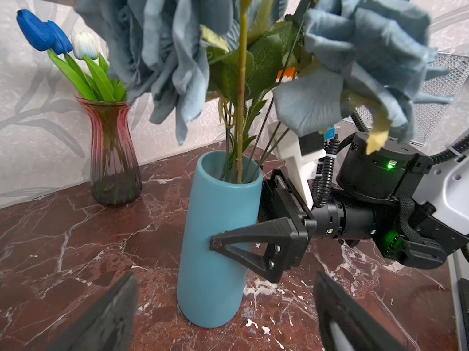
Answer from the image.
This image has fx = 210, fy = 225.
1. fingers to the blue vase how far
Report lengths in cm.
10.8
